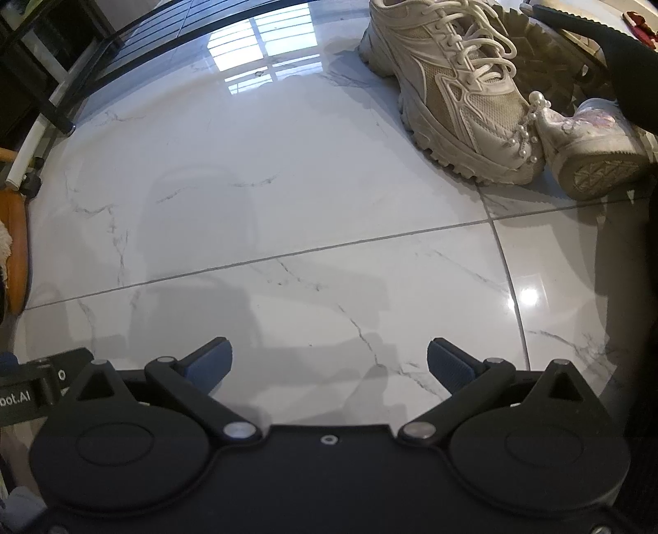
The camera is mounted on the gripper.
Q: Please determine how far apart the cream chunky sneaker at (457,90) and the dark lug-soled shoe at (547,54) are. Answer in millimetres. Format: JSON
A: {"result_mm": 136}
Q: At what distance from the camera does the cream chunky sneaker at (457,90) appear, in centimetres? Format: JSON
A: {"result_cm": 18.6}
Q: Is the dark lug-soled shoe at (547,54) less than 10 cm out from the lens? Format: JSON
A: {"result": false}
